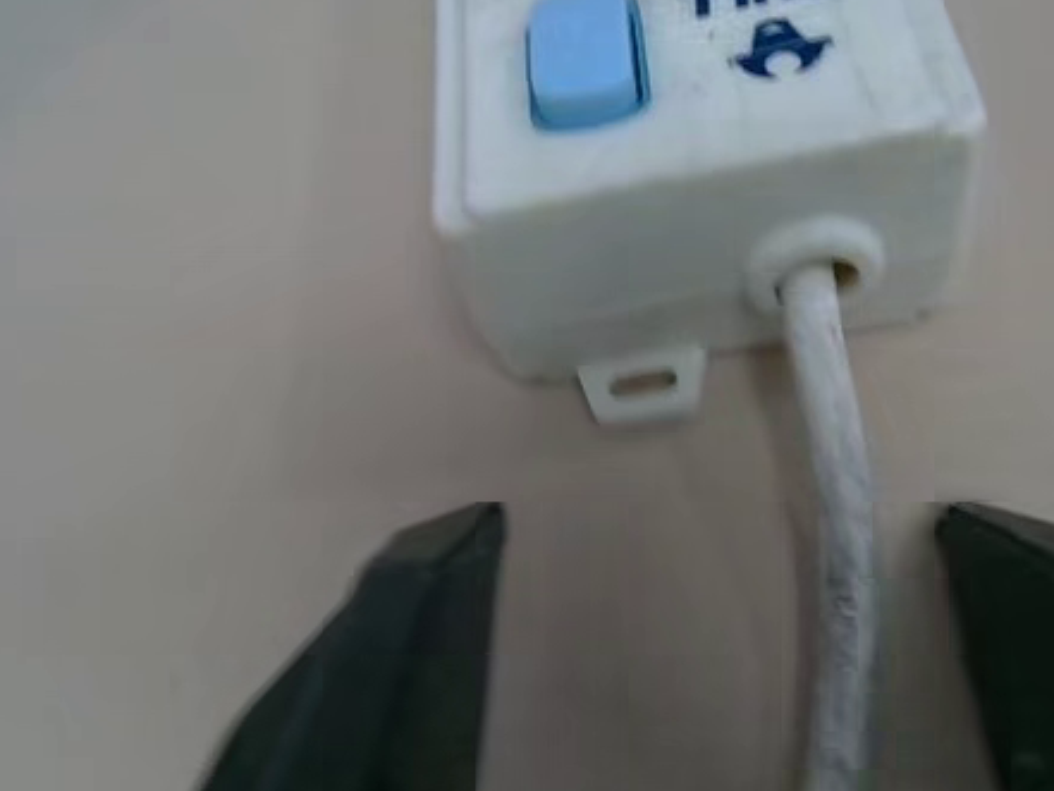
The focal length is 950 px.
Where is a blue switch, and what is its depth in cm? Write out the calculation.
Position in the image: (581, 56)
Edge pixels: (527, 62), (639, 52)
Size in pixels = sqrt((639 - 527)^2 + (62 - 52)^2) = 112 px
Real size: about 1.2 cm
Distance = focal length * real size / size in pixels = 950 * 1.2 / 112 = 10.2 cm
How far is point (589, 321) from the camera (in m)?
0.114
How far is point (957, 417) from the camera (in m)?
0.114
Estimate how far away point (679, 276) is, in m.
0.109
